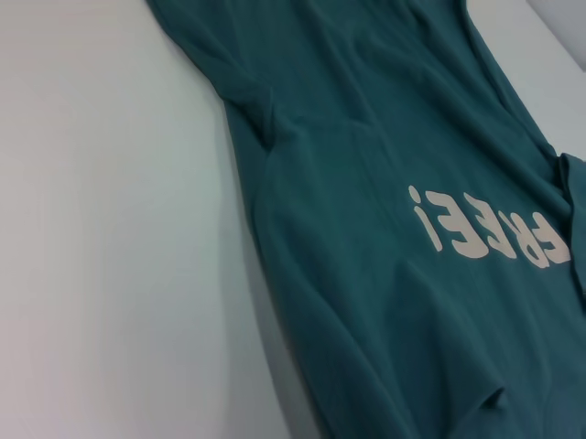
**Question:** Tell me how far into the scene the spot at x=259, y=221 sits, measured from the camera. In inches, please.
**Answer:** roughly 10.4 in

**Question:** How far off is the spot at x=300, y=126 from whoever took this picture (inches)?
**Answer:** roughly 13.2 in

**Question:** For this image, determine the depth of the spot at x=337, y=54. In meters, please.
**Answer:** roughly 0.426 m

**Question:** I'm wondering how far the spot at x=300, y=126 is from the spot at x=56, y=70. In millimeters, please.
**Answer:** roughly 138 mm

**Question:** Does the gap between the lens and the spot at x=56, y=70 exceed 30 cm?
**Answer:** no

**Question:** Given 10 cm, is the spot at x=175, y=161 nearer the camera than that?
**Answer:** no

